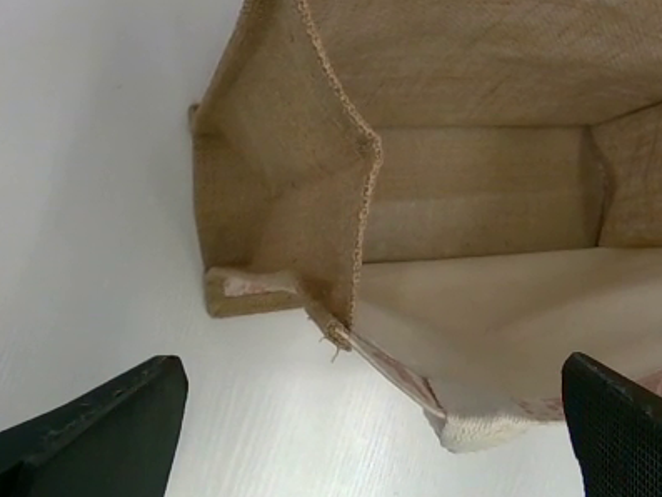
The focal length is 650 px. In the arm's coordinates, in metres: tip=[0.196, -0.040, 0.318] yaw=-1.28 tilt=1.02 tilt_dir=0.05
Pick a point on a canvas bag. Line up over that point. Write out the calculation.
Canvas bag: pixel (509, 135)
Where the gripper would land: (209, 363)
Gap right in the image ≈ 0.233 m
Gap up in the image ≈ 0.182 m
Image right, in the arm's axes = (cos(yaw), sin(yaw)) = (cos(-1.28), sin(-1.28)) = (0.287, -0.958)
Image up, in the arm's axes = (-sin(yaw), cos(yaw)) = (0.958, 0.287)
Move = gap right · image right + gap up · image up = 0.233 · (0.287, -0.958) + 0.182 · (0.958, 0.287) = (0.241, -0.171) m
Goal = tip + move = (0.196, -0.040) + (0.241, -0.171) = (0.437, -0.211) m
Distance to move = √(0.241² + (-0.171)²) = 0.296 m
Lined up before the move (within 0.02 m)? 0.296 ≥ 0.02, so no
